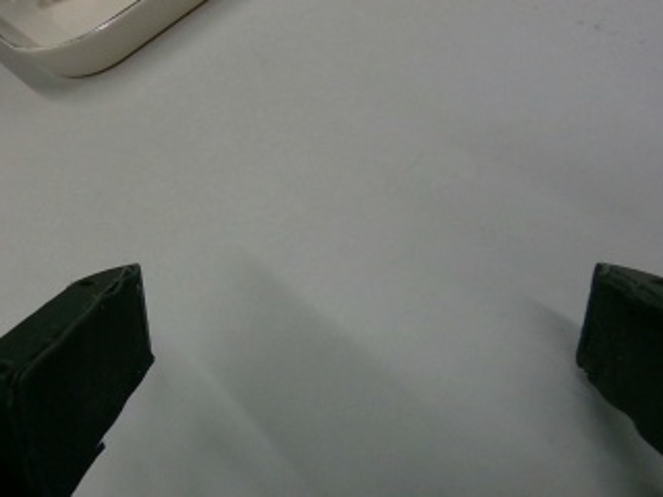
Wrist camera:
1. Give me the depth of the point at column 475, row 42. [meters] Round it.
Approximately 0.15m.
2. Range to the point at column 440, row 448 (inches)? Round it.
Maybe 4in.
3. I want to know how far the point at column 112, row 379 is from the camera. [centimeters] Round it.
Depth: 7cm.
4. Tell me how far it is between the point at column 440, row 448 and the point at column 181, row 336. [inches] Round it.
approx 3in
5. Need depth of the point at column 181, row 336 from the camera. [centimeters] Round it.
It's roughly 11cm from the lens.
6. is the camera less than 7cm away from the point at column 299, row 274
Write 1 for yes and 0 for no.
0
